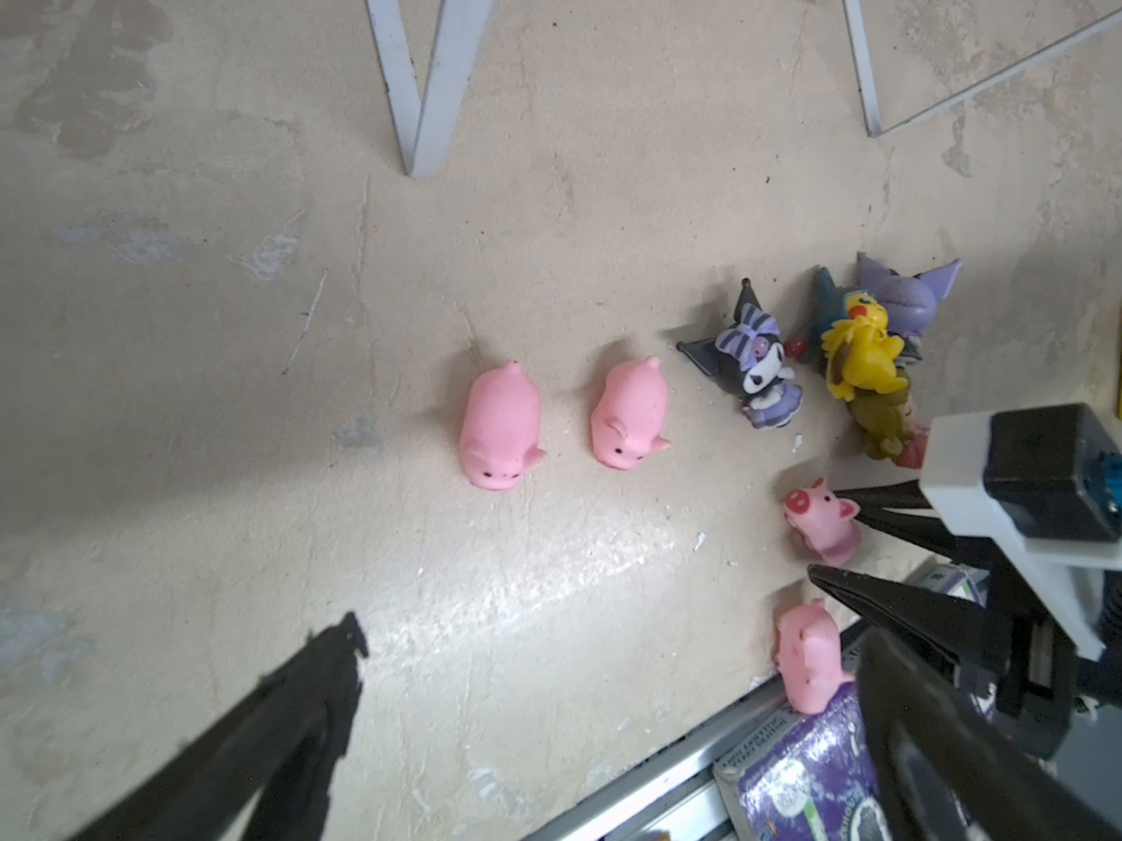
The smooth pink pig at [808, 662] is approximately 33 millimetres in width.
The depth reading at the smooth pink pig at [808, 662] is 257 millimetres.
